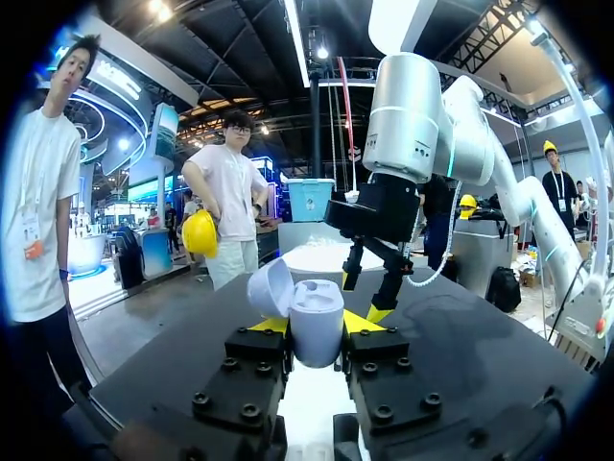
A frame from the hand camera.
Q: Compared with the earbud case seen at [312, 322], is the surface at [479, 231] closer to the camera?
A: No.
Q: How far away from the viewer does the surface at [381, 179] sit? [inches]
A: I'd estimate 9.1in.
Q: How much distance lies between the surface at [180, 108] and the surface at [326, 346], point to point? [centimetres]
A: Around 444.9cm.
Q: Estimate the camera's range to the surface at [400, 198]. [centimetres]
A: The surface at [400, 198] sits about 22.6cm away.
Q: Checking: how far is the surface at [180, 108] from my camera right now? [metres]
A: 2.663m from the camera.
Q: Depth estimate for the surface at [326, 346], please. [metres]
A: Roughly 0.082m.
